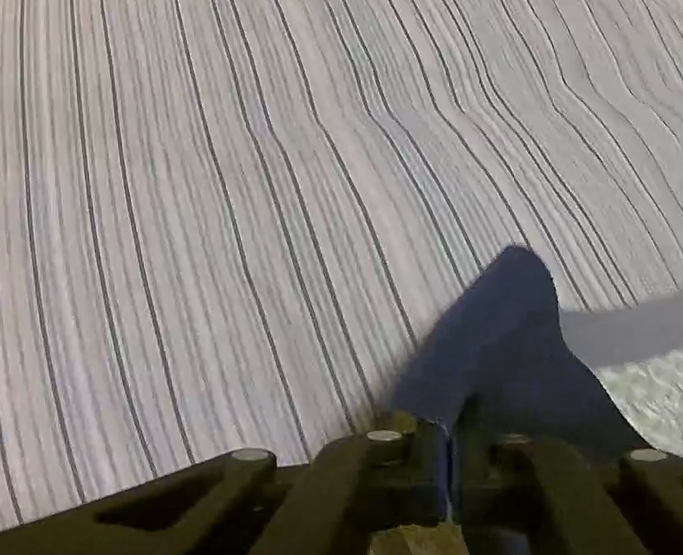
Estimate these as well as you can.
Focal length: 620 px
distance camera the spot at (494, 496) 9.7 cm
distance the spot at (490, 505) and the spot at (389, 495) 1.7 cm
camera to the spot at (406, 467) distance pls 10.5 cm
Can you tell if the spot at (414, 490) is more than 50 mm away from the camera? yes
